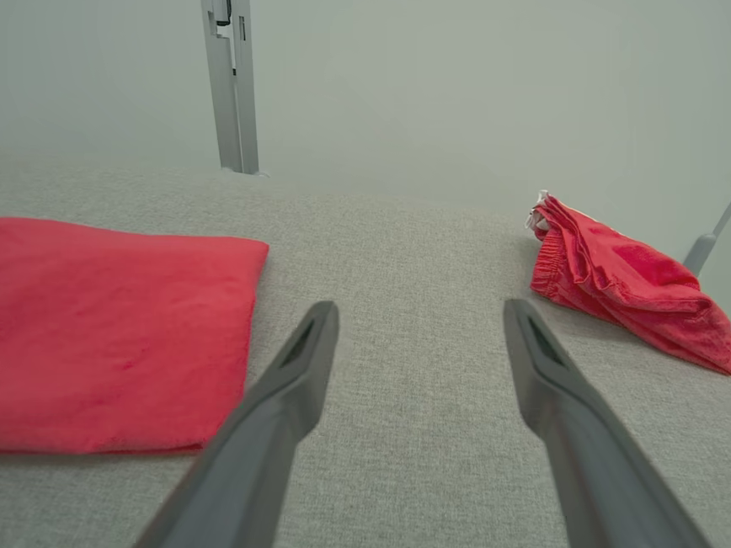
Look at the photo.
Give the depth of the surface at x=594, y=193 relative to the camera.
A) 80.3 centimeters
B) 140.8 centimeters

A) 80.3 centimeters

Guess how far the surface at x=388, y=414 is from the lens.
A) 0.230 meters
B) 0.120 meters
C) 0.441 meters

A) 0.230 meters

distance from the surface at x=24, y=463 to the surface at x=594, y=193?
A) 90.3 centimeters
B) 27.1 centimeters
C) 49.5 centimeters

A) 90.3 centimeters

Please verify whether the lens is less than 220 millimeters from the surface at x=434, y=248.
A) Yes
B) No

B) No

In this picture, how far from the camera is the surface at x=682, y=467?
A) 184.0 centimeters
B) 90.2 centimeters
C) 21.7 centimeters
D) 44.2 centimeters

C) 21.7 centimeters

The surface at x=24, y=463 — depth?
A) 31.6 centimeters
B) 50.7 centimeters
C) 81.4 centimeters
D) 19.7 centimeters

D) 19.7 centimeters

